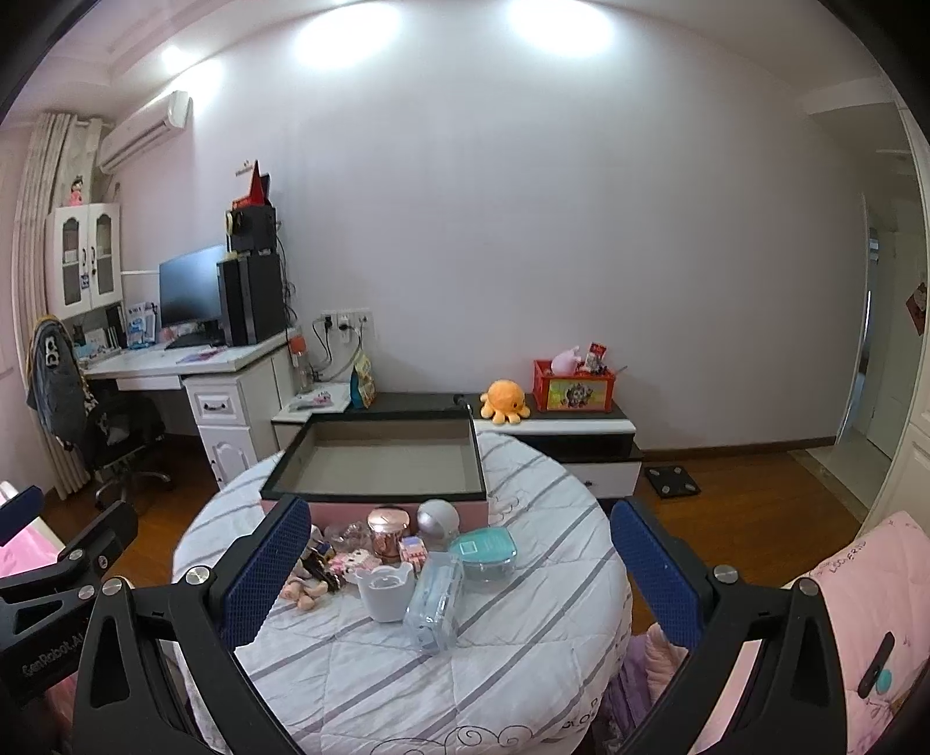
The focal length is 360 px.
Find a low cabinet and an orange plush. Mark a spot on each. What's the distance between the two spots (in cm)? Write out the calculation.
Low cabinet: pixel (558, 427), depth: about 130.7 cm
Orange plush: pixel (504, 399), depth: about 134.5 cm
Gap across the image: about 22.7 cm
Depth gap = 134.5 - 130.7 = 3.8 cm
Straight-line distance = sqrt(gap across the image^2 + depth gap^2) = sqrt(22.7^2 + 3.8^2) = 23.0 cm
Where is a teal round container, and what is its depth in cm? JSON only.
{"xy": [483, 552], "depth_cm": 33.5}
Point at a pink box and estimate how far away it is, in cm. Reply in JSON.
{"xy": [378, 459], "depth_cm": 55.2}
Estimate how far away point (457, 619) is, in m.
0.290
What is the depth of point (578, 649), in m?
0.247
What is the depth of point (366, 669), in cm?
23.3
